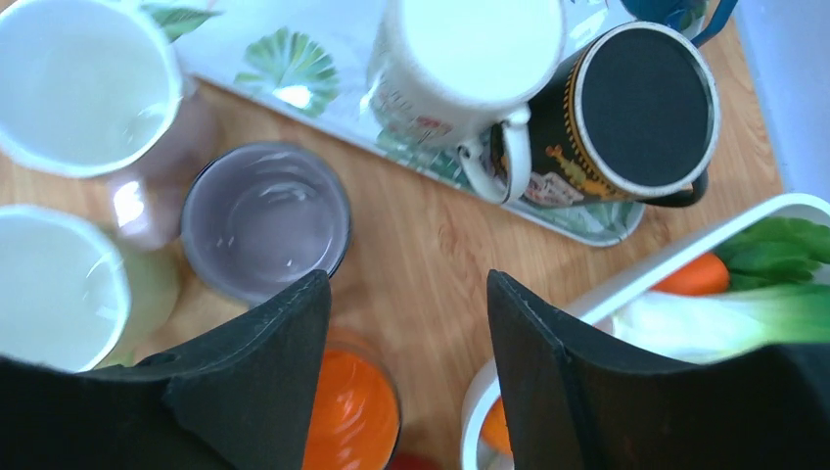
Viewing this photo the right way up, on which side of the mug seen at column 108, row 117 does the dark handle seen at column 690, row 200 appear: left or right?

right

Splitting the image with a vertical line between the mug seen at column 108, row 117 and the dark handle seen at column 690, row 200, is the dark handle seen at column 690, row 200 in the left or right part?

right

